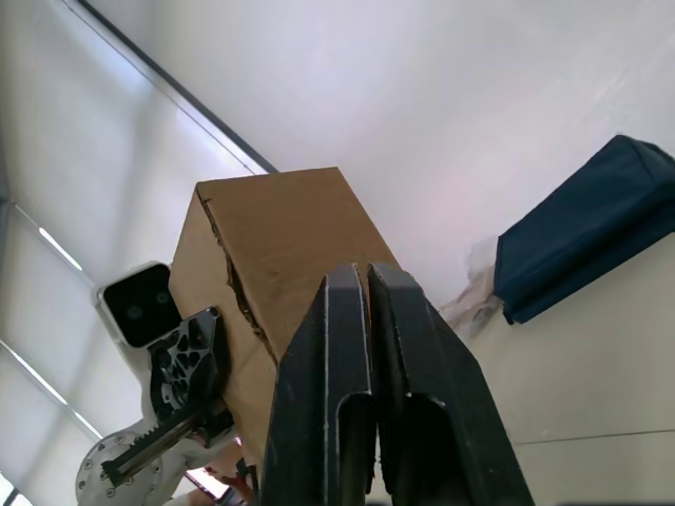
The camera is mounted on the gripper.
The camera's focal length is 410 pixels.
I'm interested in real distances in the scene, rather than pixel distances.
Straight-line distance, point (208,422) to point (122,334): 70 millimeters.
Straight-line distance, point (173,441) to point (574,276): 462 millimeters.
Straight-line distance, point (243,285) to point (532,332): 477 millimeters.
Along the camera's viewing axis, point (173,441) is 181 millimeters out.
Measured from the camera, point (242,259) is 125 millimeters away.
From the viewpoint of this photo, point (574,276) is 480 millimeters away.
Point (122,334) lies at roughly 218 millimeters from the camera.
